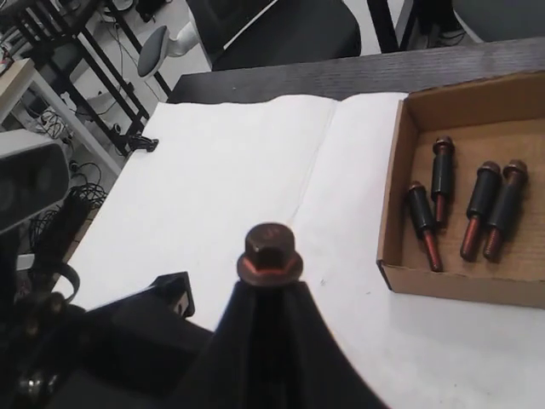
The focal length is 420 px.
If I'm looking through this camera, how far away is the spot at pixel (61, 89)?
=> I'd say 83.1in.
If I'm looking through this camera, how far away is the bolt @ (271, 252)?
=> I'd say 4.2in.
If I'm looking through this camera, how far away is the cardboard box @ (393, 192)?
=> I'd say 15.1in.
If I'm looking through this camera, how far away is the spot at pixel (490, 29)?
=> I'd say 25.5in.
